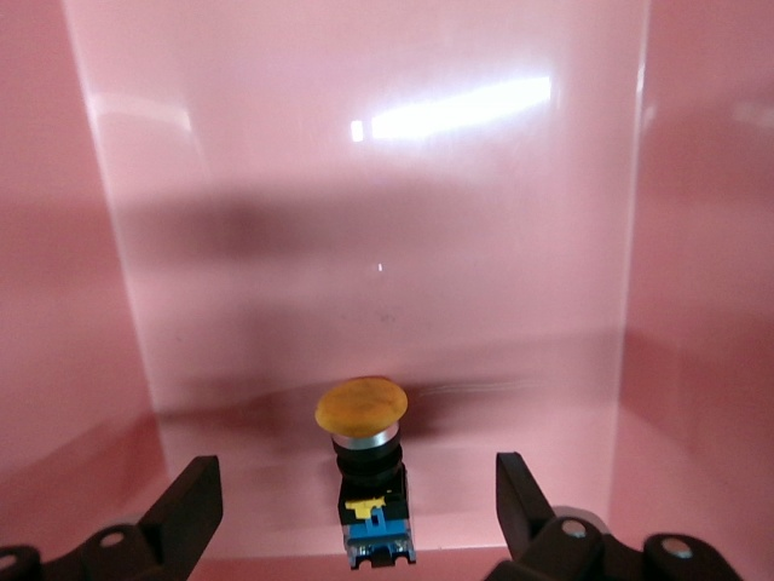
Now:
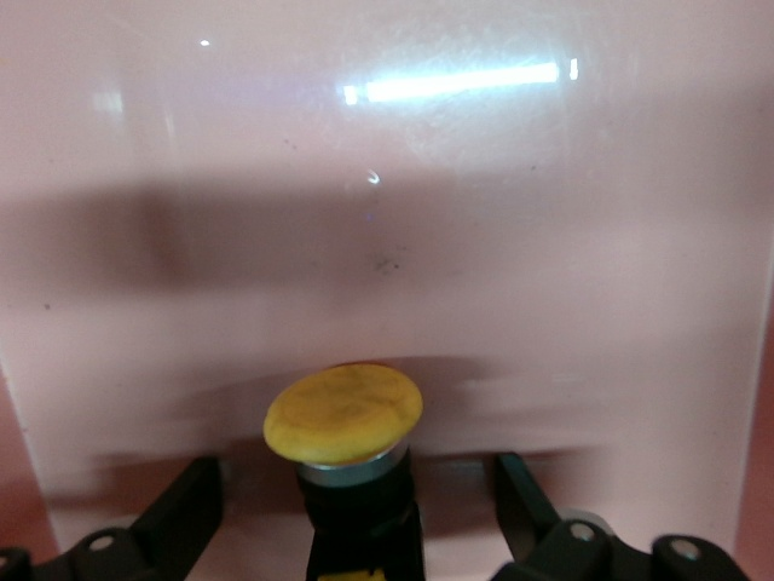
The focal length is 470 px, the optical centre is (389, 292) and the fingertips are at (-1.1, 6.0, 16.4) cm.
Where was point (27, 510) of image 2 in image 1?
[147, 421]
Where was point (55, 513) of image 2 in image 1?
[163, 426]
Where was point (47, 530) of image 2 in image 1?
[157, 436]
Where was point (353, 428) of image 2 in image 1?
[367, 416]
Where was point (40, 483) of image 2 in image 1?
[153, 399]
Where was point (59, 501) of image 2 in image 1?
[167, 414]
